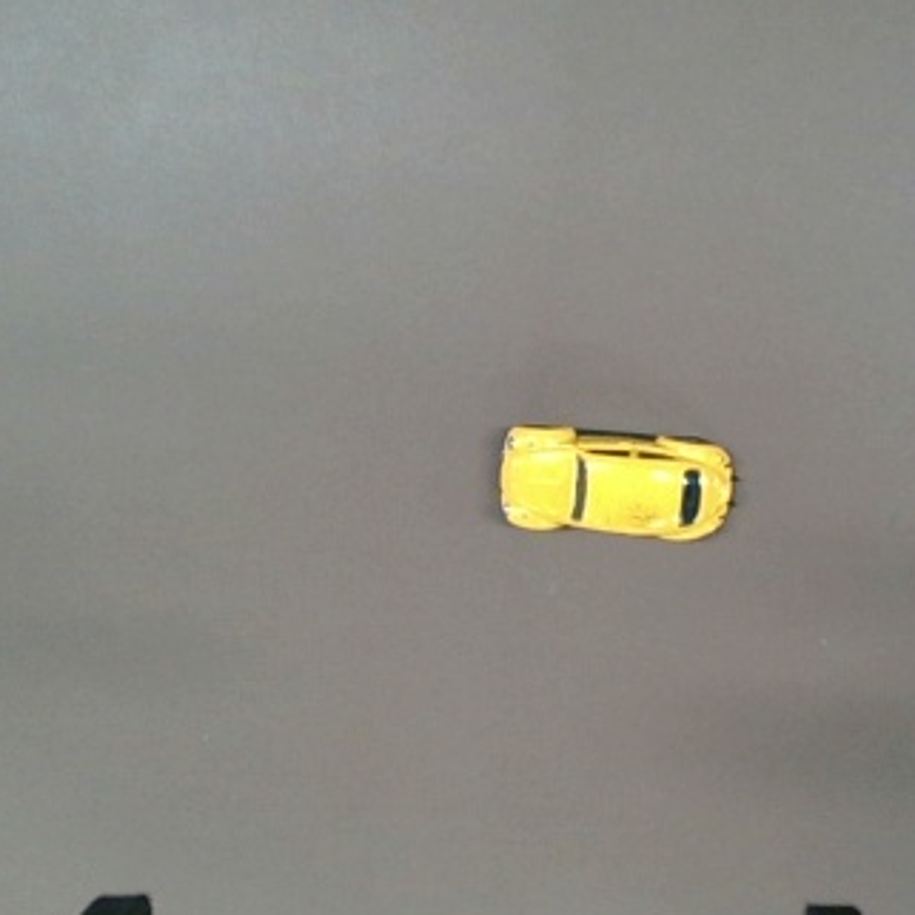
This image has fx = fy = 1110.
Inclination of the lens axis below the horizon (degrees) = 77
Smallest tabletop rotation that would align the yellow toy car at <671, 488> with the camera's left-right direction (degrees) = 2
